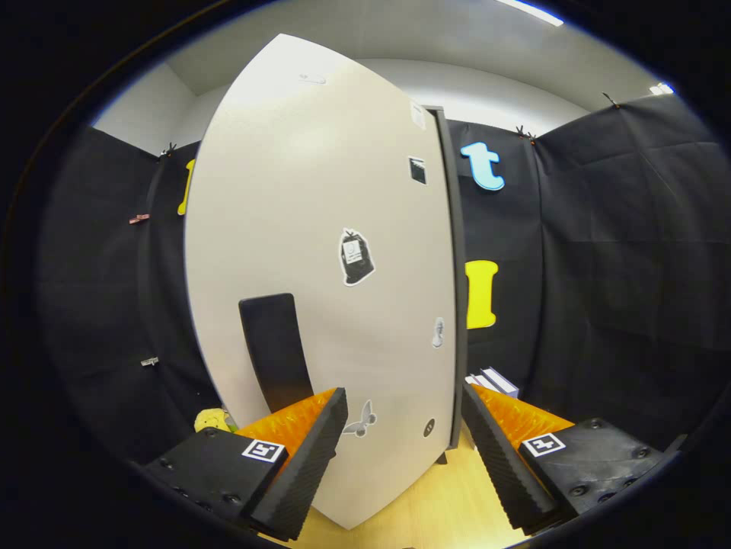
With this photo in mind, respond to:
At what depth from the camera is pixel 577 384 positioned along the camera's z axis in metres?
0.67

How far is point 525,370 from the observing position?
0.94 metres

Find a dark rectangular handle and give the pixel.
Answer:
(273, 351)

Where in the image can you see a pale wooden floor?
[441,499]

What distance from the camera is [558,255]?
856 millimetres

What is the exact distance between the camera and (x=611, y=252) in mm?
573

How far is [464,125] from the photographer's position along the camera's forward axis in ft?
2.89

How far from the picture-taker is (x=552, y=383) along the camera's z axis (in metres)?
0.81

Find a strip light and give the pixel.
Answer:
(530, 11)

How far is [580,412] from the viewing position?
1.946 ft

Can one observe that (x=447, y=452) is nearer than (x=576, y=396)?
Yes

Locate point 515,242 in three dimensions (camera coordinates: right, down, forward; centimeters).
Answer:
(63.1, -16.6, 91.5)

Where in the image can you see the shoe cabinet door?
[319, 267]

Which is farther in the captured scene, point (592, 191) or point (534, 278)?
point (534, 278)

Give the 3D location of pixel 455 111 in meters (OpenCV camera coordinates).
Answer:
(0.383, -0.896, 0.885)

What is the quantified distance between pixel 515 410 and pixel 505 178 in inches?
44.28

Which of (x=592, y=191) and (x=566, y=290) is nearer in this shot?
(x=592, y=191)

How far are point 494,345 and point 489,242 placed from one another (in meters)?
0.50

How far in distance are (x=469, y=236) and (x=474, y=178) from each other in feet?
0.95

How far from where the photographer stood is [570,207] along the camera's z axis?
2.489 feet

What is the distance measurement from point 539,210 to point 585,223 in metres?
0.26
